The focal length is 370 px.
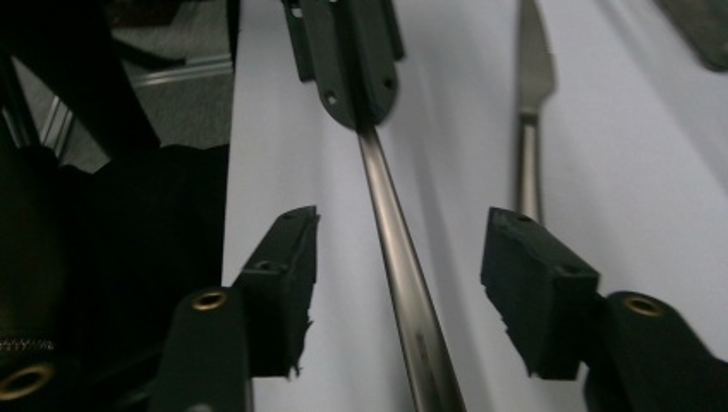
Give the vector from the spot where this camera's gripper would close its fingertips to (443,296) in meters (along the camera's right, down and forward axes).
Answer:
(0.025, 0.032, 0.047)

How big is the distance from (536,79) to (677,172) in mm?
83

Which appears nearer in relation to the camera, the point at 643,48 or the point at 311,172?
the point at 311,172

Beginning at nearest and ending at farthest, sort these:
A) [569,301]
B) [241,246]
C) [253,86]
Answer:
[569,301]
[241,246]
[253,86]

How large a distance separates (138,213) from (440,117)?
204mm

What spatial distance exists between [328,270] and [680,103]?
0.20m

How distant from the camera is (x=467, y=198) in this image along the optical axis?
0.18 metres

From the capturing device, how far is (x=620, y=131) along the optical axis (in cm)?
19.1

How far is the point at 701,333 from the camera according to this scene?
0.14 metres

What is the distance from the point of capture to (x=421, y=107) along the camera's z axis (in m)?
0.21

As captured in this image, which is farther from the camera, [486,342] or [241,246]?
[241,246]

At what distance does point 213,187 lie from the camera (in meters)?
0.26

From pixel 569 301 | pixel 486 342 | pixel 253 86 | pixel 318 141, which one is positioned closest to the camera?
pixel 569 301

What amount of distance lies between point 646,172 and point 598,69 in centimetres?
7.0

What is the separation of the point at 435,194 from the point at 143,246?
0.620ft

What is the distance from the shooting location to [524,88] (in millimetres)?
207

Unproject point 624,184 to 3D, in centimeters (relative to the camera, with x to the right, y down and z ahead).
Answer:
(12.5, -1.0, 17.7)

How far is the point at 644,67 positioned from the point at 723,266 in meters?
0.12

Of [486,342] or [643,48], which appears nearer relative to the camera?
[486,342]

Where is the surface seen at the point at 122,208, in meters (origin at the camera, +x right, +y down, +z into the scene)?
(-0.162, 0.002, 0.250)

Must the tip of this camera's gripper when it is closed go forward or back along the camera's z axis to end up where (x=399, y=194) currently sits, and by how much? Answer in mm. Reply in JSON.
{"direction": "forward", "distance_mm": 71}

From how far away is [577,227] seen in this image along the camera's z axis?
16.9 centimetres

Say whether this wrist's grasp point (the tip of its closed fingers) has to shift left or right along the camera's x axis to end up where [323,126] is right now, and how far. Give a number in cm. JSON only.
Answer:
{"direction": "left", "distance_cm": 3.1}

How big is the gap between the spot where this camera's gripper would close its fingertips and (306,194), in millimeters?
84

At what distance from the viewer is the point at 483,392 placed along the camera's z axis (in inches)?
5.56

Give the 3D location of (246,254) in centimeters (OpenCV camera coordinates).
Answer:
(-5.5, 2.3, 17.4)

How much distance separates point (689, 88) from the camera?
0.20 metres
